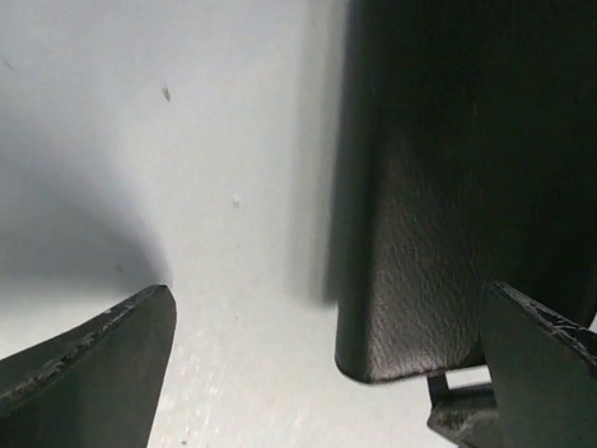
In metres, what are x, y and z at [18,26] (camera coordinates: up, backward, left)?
(0.038, -0.107, 0.053)

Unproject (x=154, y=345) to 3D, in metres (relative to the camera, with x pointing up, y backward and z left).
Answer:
(-0.030, -0.135, 0.035)

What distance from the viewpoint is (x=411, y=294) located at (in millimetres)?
177

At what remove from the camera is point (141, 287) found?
0.498ft

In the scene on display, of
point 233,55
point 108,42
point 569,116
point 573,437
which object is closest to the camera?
point 573,437

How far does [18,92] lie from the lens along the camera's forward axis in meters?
0.112

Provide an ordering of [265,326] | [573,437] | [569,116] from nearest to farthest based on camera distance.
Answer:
[573,437], [569,116], [265,326]

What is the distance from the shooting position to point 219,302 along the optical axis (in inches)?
6.81

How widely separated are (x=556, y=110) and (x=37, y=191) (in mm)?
142

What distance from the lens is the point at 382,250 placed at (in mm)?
166

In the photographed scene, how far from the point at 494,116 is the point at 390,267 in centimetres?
5.5

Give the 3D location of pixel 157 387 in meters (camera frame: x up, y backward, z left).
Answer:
(-0.040, -0.137, 0.035)

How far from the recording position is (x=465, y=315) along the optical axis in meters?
0.189

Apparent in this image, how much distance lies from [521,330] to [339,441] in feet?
0.577

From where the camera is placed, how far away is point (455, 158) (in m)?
0.158

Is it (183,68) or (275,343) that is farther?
(275,343)

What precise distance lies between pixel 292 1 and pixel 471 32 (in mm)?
48

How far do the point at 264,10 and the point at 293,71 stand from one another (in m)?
0.019

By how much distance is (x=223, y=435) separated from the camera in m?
0.204

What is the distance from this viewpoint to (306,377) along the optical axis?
223mm

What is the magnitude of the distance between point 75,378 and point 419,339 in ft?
0.406

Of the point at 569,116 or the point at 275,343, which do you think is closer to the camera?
the point at 569,116

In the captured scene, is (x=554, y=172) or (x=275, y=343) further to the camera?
(x=275, y=343)
